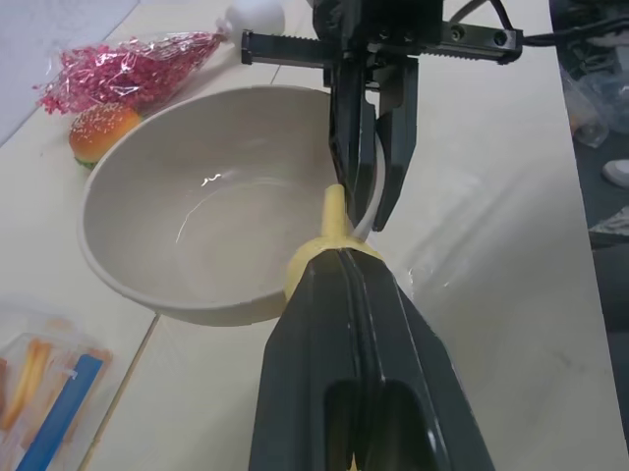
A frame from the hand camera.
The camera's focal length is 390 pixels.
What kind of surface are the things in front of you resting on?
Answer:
They are resting on a pale, off-white tabletop with a visible seam.
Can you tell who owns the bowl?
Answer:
No, the photo can't show that.
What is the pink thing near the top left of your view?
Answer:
It is a clear plastic bag filled with shiny, shredded pink material.
Is the toy burger at <103, 129> in excess of 40 inches from the lens? (Y/N)
Answer:
N.
